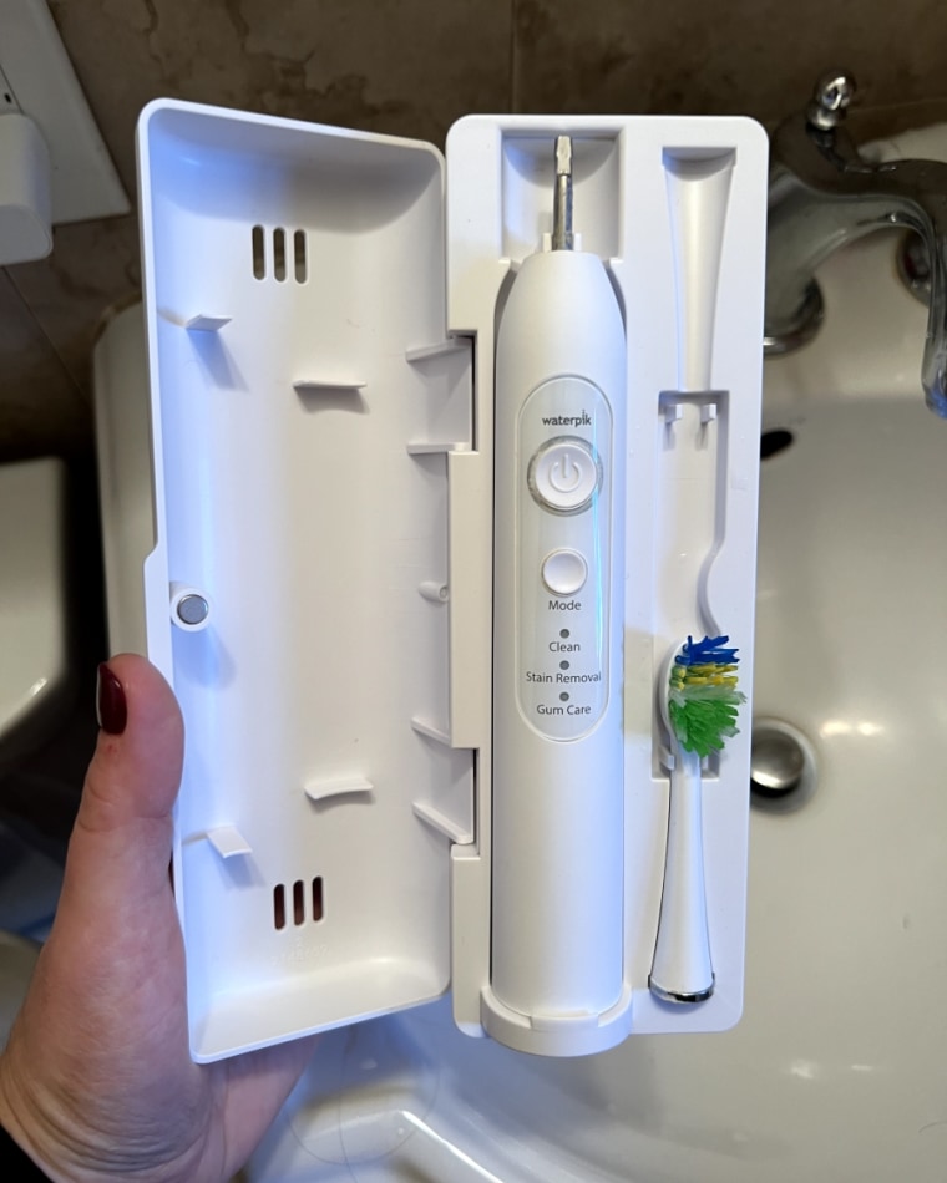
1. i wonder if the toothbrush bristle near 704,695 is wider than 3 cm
no
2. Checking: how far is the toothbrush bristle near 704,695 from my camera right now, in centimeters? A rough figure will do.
about 29 cm
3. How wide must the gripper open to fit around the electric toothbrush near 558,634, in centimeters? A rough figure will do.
about 3 cm
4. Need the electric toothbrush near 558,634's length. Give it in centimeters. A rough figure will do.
about 20 cm
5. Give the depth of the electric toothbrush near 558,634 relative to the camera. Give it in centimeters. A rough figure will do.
about 29 cm
